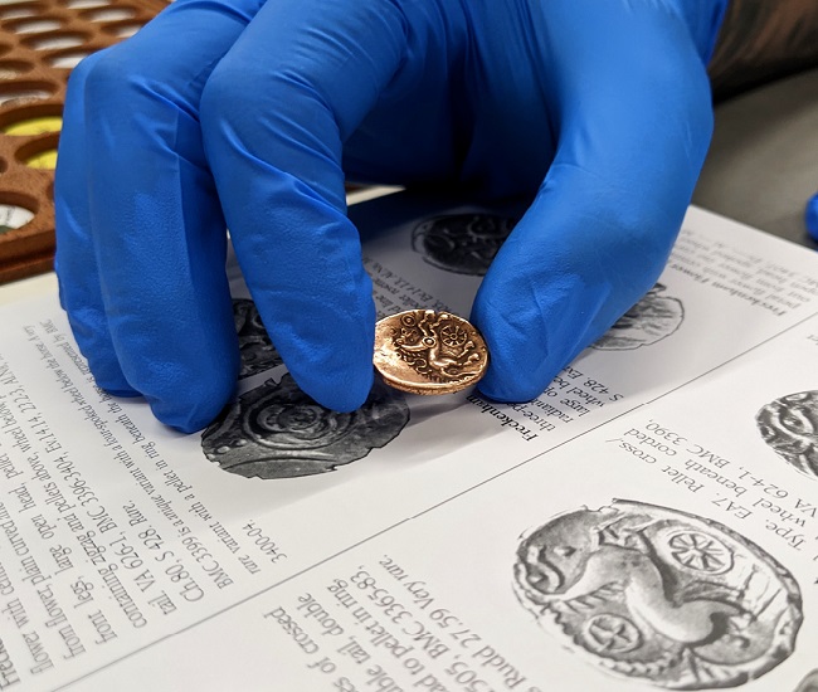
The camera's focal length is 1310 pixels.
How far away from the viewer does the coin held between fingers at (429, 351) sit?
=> Roughly 19.7 cm.
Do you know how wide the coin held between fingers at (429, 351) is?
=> Roughly 1.7 cm.
